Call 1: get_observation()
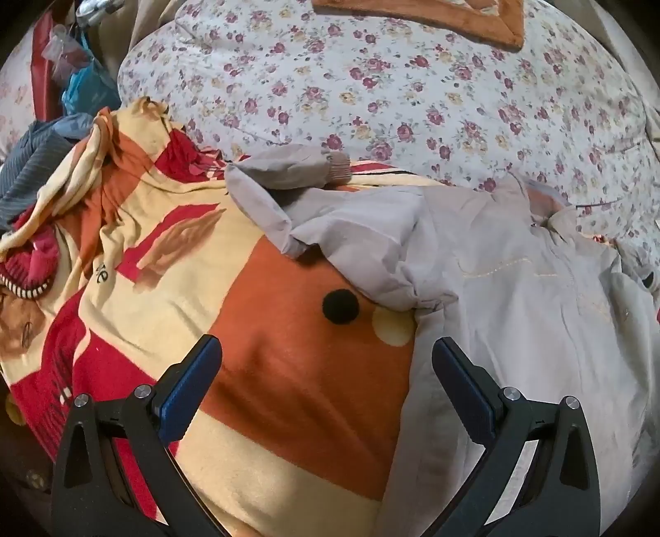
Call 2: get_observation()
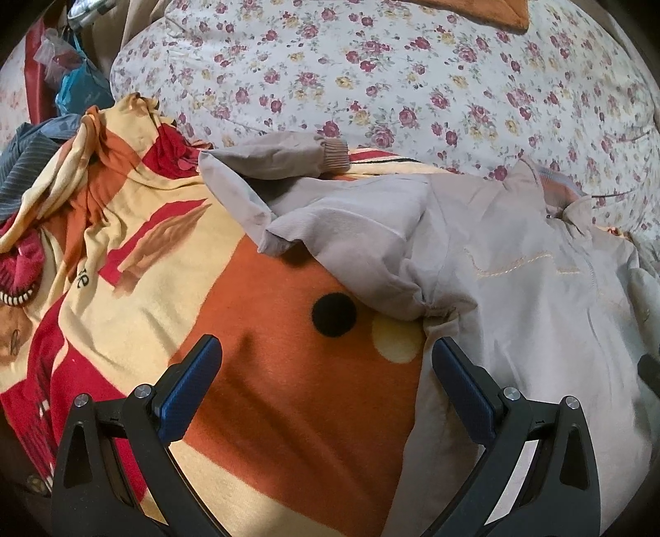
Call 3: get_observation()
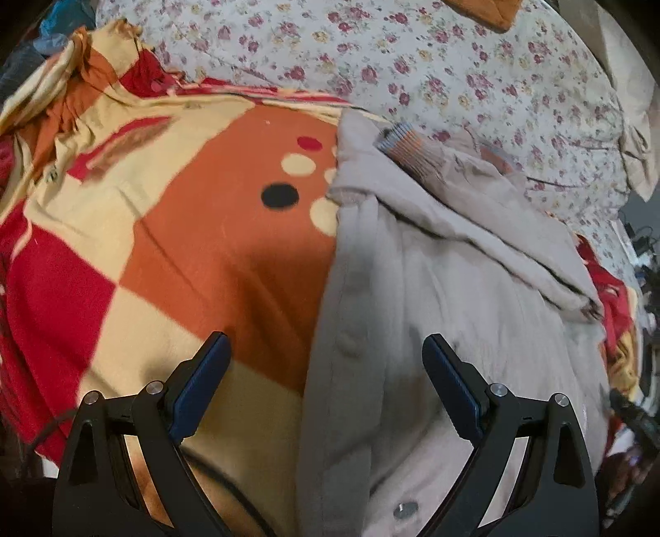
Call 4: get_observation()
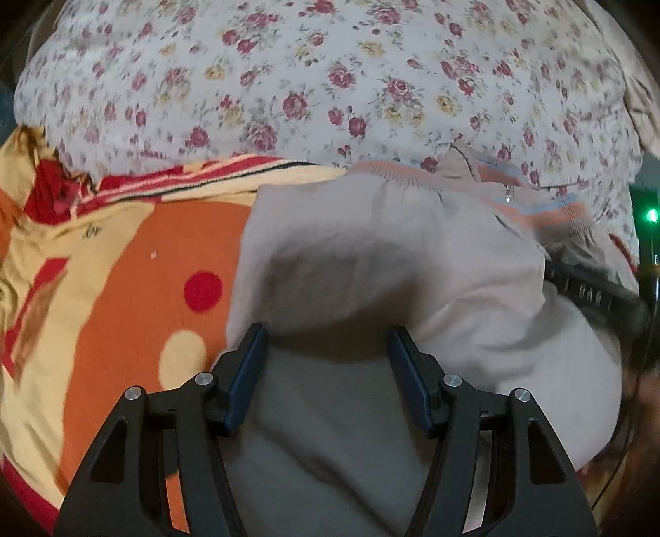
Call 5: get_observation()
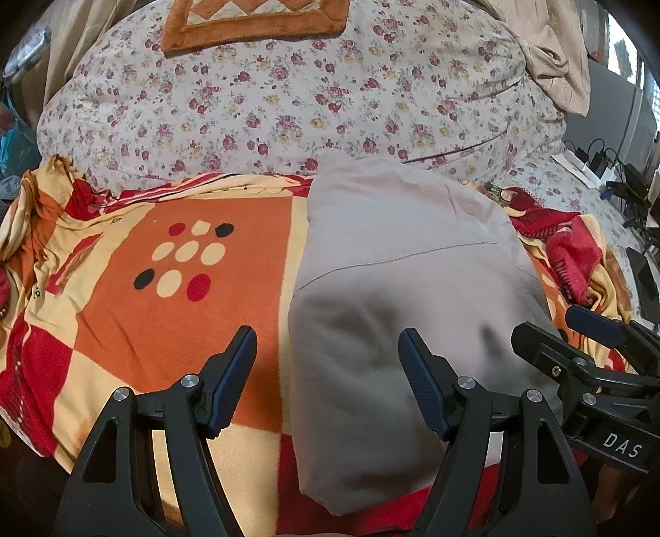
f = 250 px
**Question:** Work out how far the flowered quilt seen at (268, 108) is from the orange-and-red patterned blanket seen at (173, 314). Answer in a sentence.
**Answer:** As the crow flies, the flowered quilt seen at (268, 108) to the orange-and-red patterned blanket seen at (173, 314) is 0.39 m.

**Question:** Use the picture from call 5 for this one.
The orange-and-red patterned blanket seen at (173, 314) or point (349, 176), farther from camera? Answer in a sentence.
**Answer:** Of the two, the orange-and-red patterned blanket seen at (173, 314) and point (349, 176), the farther is point (349, 176).

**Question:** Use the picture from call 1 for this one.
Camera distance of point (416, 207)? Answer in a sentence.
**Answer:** The range from the camera to point (416, 207) is 0.23 m.

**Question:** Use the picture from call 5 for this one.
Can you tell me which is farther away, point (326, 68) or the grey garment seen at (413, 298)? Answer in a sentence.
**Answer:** Of point (326, 68) and the grey garment seen at (413, 298), the more distant from the viewpoint is point (326, 68).

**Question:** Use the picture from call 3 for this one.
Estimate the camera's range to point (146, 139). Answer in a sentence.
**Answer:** The distance between the camera and point (146, 139) comes out to 0.18 m.

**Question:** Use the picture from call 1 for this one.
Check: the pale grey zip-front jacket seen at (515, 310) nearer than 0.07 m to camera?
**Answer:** no

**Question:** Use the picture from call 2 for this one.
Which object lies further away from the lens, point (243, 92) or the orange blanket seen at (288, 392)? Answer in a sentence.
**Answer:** From the camera's viewpoint, the farther of point (243, 92) and the orange blanket seen at (288, 392) is point (243, 92).

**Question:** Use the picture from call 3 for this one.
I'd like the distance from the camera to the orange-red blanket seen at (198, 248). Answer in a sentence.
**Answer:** The distance between the lens and the orange-red blanket seen at (198, 248) is 0.14 m.

